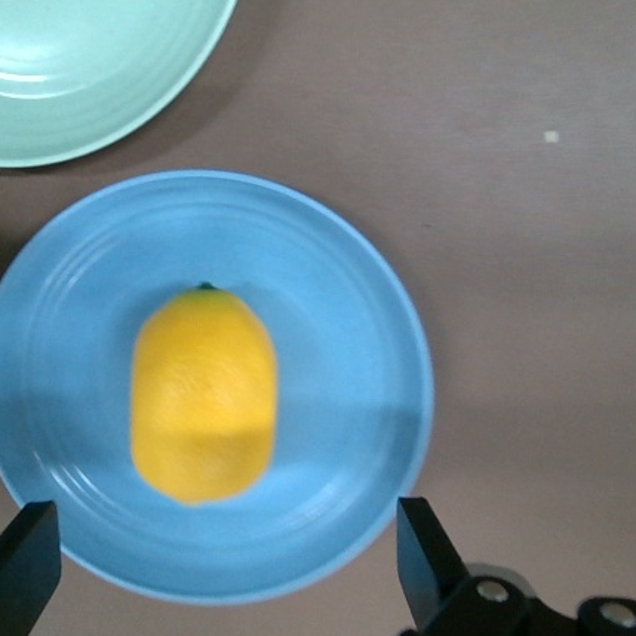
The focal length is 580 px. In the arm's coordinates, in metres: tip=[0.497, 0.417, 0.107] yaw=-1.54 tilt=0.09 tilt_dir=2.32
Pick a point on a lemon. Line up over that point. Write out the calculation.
Lemon: pixel (205, 380)
Going straight down, the gripper lands at: (245, 432)
Gap right in the image ~ -0.014 m
Gap up in the image ~ 0.021 m
Image right, in the arm's axes = (cos(yaw), sin(yaw)) = (cos(-1.54), sin(-1.54)) = (0.031, -1.000)
Image up, in the arm's axes = (-sin(yaw), cos(yaw)) = (1.000, 0.031)
Move = gap right * image right + gap up * image up = -0.014 * (0.031, -1.000) + 0.021 * (1.000, 0.031) = (0.021, 0.015) m
Target = tip + move = (0.497, 0.417) + (0.021, 0.015) = (0.518, 0.432) m
Length of the move = sqrt(0.021**2 + 0.015**2) = 0.026 m
Lined up before moving (within 0.02 m)? 0.026 >= 0.02, so no
